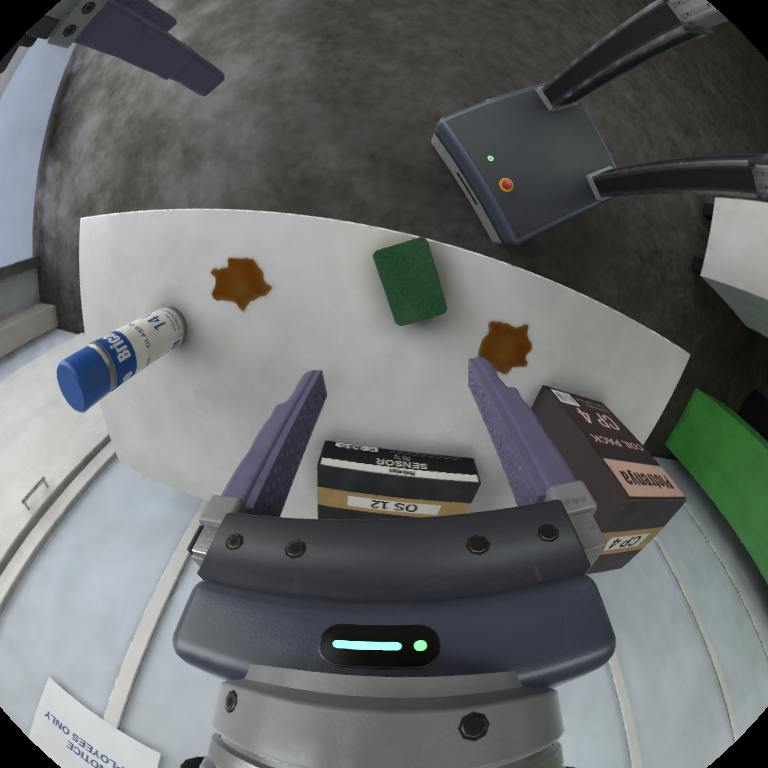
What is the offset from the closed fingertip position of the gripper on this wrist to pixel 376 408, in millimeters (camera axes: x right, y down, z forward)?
(-18, 40, 278)

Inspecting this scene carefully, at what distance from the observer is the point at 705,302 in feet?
3.403

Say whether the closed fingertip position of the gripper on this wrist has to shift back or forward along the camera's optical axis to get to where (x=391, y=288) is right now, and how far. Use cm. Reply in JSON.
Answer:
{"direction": "forward", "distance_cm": 16.7}

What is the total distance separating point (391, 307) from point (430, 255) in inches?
2.99

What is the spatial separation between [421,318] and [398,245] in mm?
90

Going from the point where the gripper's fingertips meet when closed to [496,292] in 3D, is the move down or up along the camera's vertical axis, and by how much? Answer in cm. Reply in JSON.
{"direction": "up", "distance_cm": 11.5}

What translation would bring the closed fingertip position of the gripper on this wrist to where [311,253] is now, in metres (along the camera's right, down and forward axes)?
(-0.097, -0.160, 0.179)

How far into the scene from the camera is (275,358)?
415 mm

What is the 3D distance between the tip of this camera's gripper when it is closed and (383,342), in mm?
237

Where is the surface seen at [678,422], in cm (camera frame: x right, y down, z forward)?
(210.1, 27.5, 141.5)

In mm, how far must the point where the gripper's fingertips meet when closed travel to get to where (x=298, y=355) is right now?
277

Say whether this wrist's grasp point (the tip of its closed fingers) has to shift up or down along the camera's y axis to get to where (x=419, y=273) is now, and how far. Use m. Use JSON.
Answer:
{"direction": "up", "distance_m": 0.121}

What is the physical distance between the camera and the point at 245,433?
0.480 meters

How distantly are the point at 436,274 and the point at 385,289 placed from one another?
61 millimetres

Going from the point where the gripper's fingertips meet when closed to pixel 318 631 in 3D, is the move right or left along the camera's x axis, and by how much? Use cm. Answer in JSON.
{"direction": "left", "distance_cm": 1.7}

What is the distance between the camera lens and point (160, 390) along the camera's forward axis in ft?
1.476

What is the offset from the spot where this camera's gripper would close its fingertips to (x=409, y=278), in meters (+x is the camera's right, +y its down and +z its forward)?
(0.022, -0.116, 0.161)

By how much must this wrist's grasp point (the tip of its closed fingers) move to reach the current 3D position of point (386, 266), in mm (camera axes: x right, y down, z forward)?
(-4, -129, 155)

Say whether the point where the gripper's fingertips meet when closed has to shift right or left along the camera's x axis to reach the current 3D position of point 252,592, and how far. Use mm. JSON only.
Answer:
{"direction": "left", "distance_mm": 32}

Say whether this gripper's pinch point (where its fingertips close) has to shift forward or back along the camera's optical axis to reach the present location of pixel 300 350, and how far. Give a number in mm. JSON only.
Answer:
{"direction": "forward", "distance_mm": 240}
